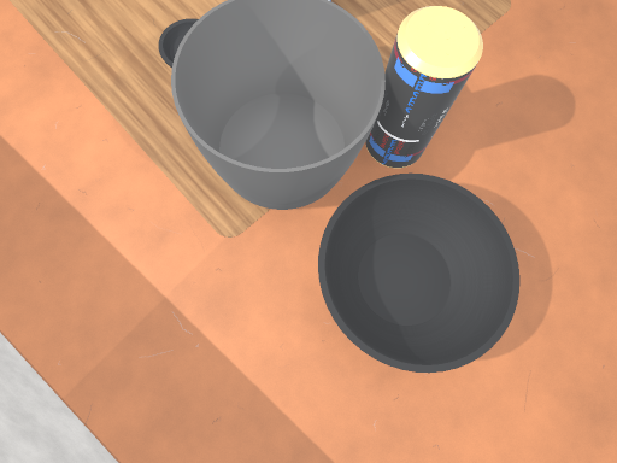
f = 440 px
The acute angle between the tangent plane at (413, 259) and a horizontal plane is 0°.
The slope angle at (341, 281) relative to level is 48°.
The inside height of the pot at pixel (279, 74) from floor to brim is 10 centimeters.
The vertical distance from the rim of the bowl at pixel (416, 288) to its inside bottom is 4 centimeters.
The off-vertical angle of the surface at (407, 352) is 34°.
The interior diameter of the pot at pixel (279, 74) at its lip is 14 centimeters.
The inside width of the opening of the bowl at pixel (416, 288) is 13 centimeters.
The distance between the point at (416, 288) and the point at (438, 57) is 17 centimeters.
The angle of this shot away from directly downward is 17°.
